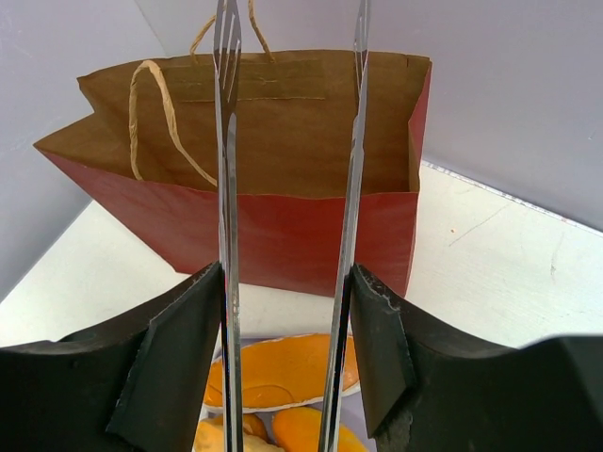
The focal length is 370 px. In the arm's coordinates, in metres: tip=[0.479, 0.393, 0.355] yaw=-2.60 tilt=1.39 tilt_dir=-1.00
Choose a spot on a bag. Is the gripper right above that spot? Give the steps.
Bag: pixel (296, 107)
Going straight down, the gripper lands at: (349, 377)
Error right in the picture ≈ -0.022 m
Error up in the picture ≈ 0.221 m
Picture right, in the arm's axes = (cos(yaw), sin(yaw)) = (cos(-2.60), sin(-2.60)) = (-0.857, -0.516)
Picture up, in the arm's axes = (-sin(yaw), cos(yaw)) = (0.516, -0.857)
Move = error right · picture right + error up · picture up = -0.022 · (-0.857, -0.516) + 0.221 · (0.516, -0.857) = (0.133, -0.178) m
New position = tip + move = (0.479, 0.393) + (0.133, -0.178) = (0.612, 0.215) m
Distance to move = √(0.133² + (-0.178)²) = 0.222 m
Lined up (within 0.02 m)? 0.222 ≥ 0.02, so no
